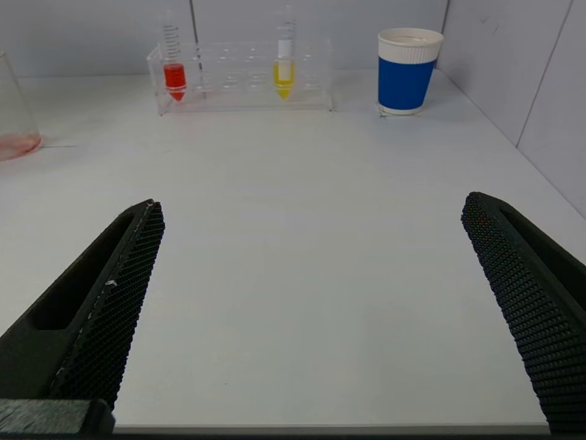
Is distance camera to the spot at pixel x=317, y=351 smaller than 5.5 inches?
No
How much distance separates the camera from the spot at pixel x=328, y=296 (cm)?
28.1 centimetres
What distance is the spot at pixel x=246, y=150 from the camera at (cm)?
45.1 centimetres
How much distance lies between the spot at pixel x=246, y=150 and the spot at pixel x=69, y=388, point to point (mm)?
398 millimetres
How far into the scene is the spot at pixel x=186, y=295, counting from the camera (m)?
0.282 metres
